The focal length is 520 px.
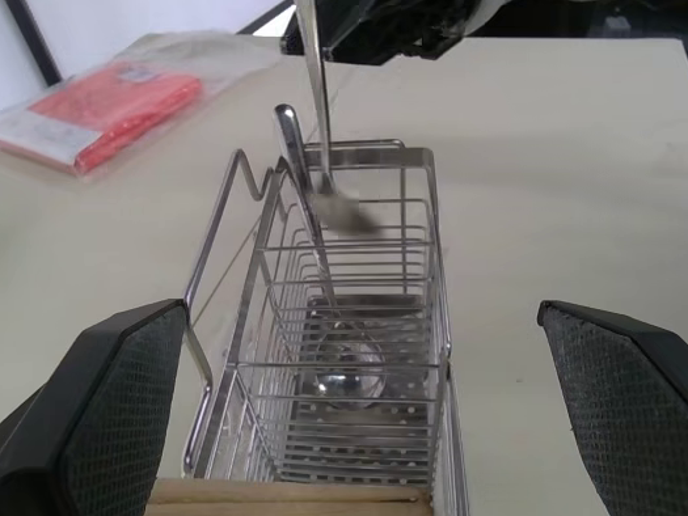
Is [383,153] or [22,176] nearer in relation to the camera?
[383,153]

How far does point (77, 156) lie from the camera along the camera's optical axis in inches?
20.85

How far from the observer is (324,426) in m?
0.293

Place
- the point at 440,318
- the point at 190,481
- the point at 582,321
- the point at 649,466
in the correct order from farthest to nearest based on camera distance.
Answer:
the point at 440,318
the point at 190,481
the point at 582,321
the point at 649,466

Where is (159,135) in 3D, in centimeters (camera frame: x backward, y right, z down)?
(-59.2, -21.3, -14.1)

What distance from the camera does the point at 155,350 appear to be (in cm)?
8.2

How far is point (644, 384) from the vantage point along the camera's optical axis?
0.072 metres

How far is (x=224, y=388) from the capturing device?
0.175 m

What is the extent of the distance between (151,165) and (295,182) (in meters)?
0.341

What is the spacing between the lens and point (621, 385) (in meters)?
0.077

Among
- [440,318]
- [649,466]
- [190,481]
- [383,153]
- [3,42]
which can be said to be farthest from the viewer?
[3,42]

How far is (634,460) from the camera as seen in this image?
0.241ft

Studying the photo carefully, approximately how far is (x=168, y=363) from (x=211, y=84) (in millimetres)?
641

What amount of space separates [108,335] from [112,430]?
14 millimetres

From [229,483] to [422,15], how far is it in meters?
0.215

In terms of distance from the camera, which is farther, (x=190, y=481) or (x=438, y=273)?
(x=438, y=273)

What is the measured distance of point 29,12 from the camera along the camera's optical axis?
850 mm

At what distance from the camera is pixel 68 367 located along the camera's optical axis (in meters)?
0.066

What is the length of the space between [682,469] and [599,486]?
0.85 inches

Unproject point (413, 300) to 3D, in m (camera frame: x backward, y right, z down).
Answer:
(-0.351, 0.046, 0.029)

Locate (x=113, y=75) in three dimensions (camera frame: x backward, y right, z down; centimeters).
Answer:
(-66.5, -30.0, -23.8)

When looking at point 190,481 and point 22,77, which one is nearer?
point 190,481

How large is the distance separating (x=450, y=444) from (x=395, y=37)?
0.594ft
